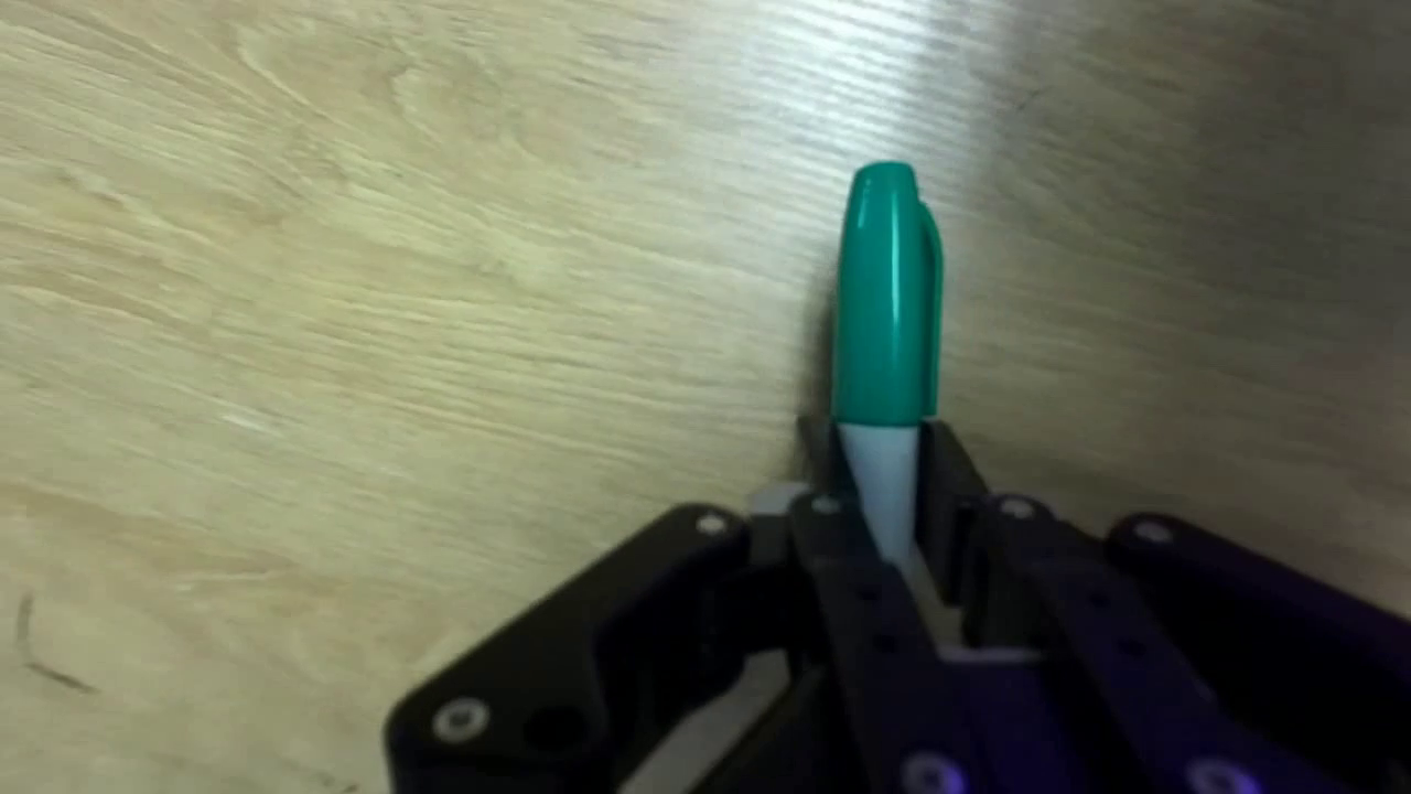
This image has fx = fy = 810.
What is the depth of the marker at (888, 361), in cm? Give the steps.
Physical size ~ 2.1 cm
Opposite edges: (834, 359), (938, 364)
Apparent size = sqrt((938 - 834)**2 + (364 - 359)**2) = 104 px
Depth = focal length * physical size / apparent size = 810 * 2.1 / 104 = 16.4 cm
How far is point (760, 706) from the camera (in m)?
0.244
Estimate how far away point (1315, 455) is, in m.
0.211
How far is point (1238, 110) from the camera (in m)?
0.202
